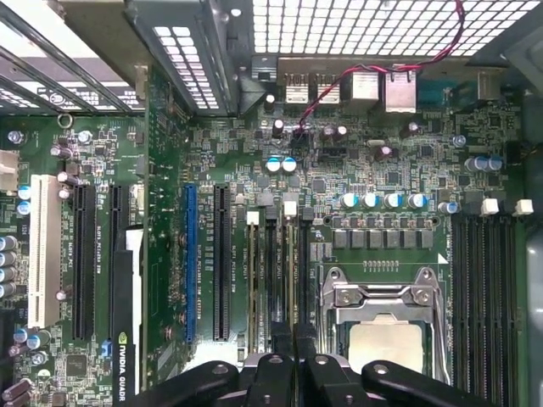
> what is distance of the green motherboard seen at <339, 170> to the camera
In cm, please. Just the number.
20.5
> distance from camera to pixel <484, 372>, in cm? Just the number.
20.0
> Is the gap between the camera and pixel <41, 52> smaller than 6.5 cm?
no
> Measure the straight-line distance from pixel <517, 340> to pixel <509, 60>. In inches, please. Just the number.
6.3
